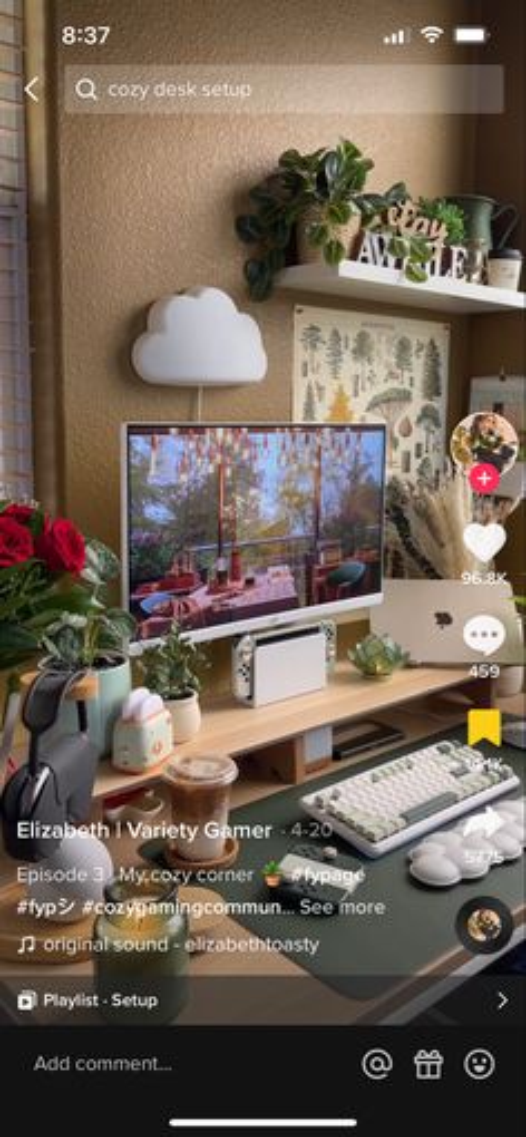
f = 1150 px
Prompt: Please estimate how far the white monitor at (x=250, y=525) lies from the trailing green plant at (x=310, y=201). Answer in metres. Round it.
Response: 0.6 meters

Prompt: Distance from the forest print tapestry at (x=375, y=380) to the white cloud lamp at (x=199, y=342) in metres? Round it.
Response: 0.3 meters

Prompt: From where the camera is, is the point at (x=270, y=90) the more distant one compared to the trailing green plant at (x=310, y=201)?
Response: nope

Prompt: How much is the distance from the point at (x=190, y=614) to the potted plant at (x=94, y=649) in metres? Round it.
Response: 0.3 meters

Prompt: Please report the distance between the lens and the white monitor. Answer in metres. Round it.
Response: 2.2 meters

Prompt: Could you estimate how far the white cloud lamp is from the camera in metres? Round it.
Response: 2.1 meters

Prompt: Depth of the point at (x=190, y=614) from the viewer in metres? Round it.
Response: 2.2 meters

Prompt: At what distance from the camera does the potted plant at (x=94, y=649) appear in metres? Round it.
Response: 1.9 meters

